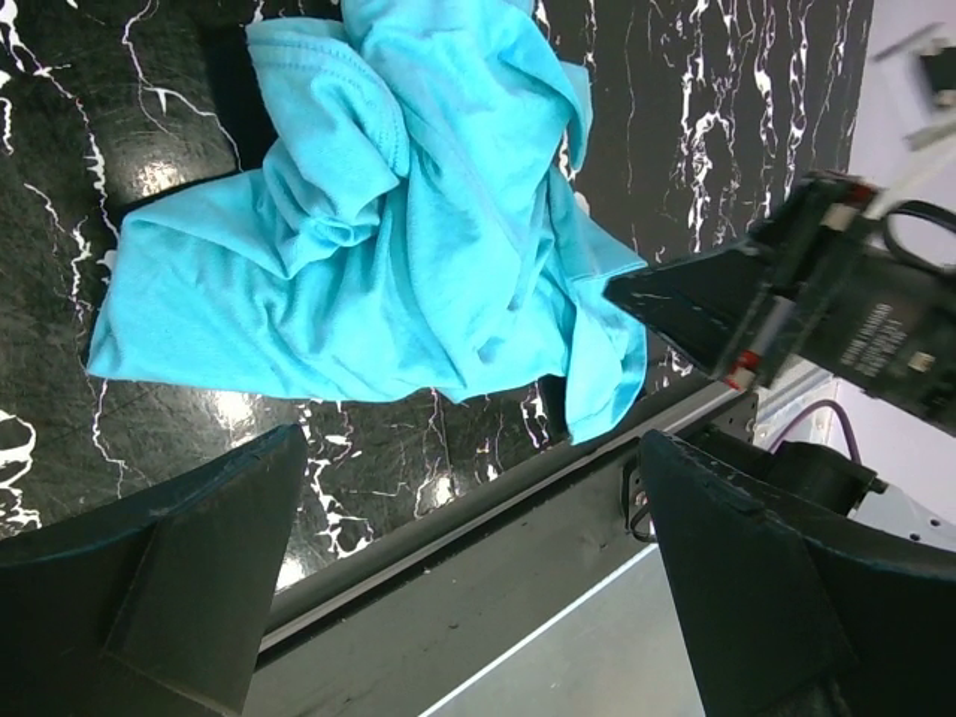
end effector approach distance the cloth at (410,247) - 12.1cm.
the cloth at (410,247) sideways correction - Left by 2.9cm.
